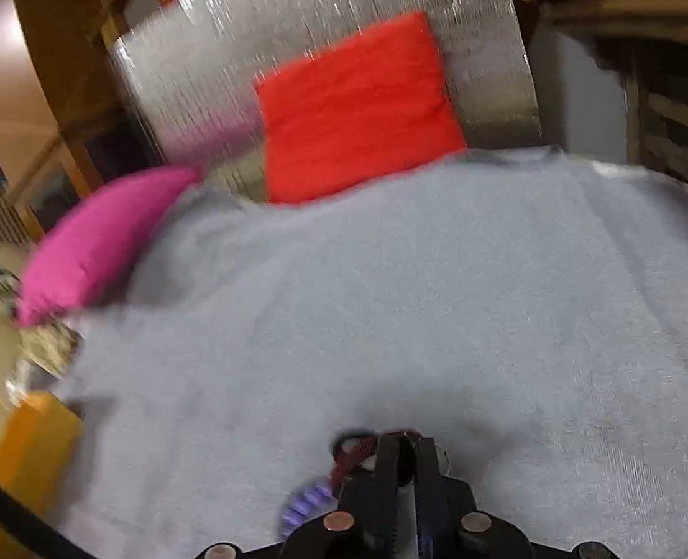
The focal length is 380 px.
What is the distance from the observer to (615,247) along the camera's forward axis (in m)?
0.258

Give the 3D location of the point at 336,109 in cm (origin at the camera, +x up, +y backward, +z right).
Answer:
(34.3, -71.6, -2.4)

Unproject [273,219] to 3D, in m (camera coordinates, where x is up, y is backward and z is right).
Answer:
(0.101, -0.628, -0.118)

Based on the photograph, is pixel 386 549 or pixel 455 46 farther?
pixel 455 46

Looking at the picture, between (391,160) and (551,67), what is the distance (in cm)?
46.7

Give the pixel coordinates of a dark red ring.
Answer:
[353, 449]

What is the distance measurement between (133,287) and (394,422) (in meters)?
0.553

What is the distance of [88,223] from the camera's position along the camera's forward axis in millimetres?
583

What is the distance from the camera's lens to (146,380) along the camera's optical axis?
1.273ft

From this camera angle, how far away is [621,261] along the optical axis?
244 millimetres

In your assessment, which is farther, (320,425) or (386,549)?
(320,425)

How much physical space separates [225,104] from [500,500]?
1000 millimetres

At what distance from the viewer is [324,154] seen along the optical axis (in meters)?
0.709

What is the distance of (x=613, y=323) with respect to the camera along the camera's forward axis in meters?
0.205

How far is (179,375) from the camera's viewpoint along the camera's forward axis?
36.0cm

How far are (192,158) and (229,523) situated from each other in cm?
99.9

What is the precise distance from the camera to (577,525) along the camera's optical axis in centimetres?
12.4

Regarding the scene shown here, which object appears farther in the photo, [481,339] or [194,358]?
[194,358]
